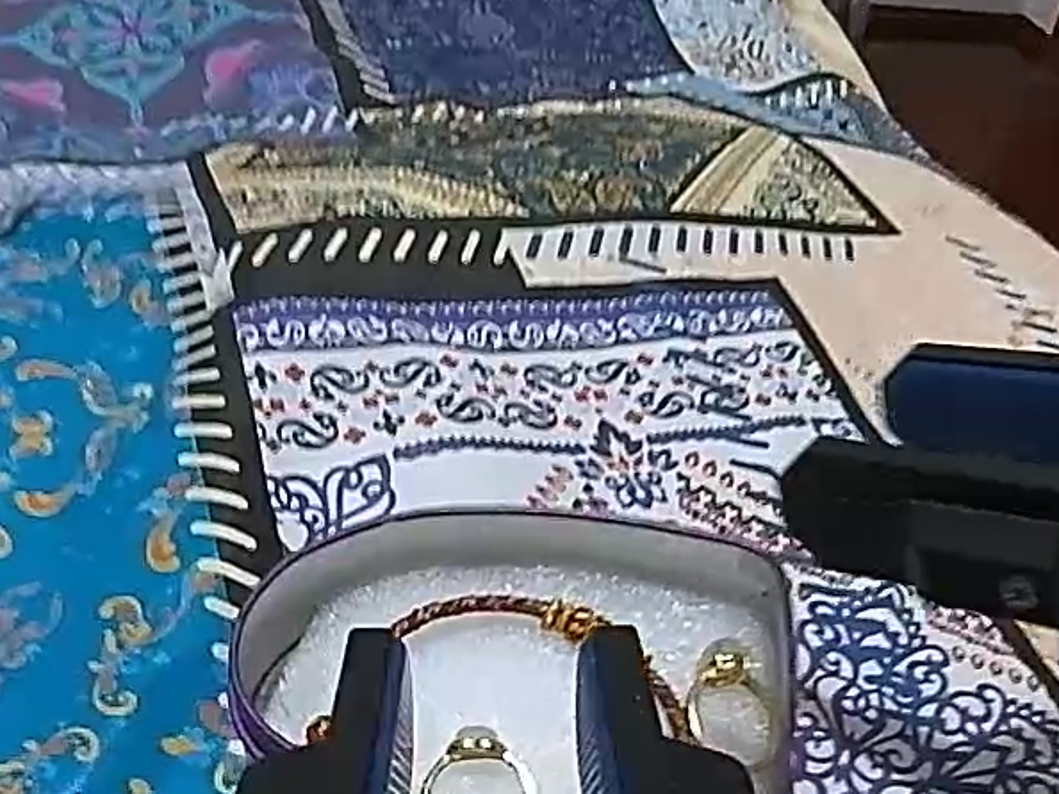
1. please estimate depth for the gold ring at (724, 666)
0.191 meters
